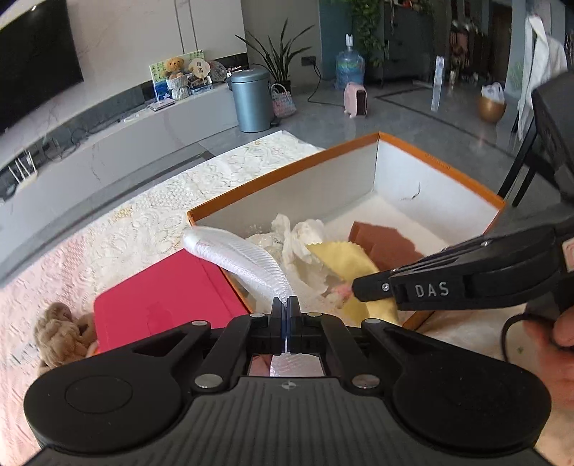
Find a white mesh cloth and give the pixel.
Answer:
(244, 262)

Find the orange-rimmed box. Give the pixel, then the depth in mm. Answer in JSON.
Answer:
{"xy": [287, 172], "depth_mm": 299}

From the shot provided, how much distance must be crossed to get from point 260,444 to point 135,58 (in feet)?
6.195

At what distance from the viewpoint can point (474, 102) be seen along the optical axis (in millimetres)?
2070

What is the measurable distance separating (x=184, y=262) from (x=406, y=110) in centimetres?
212.8

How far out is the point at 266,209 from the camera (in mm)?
307

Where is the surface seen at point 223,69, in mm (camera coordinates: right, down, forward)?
(-447, -1191, 1541)

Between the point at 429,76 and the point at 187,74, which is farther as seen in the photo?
the point at 429,76

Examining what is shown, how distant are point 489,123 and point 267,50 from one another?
1.928 m

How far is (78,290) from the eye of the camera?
31.2cm

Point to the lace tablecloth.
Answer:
(144, 229)

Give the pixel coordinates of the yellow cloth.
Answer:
(344,262)

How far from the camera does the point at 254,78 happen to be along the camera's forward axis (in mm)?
1342

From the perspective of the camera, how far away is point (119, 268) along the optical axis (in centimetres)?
33.8

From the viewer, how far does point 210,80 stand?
1.486m

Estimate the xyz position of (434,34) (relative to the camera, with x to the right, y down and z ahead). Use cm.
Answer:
(182.6, -257.0, 220.5)

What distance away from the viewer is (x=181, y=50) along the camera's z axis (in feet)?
4.356

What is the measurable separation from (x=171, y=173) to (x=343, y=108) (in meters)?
1.290

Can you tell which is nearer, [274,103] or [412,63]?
[274,103]

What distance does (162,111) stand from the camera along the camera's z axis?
51.89 inches
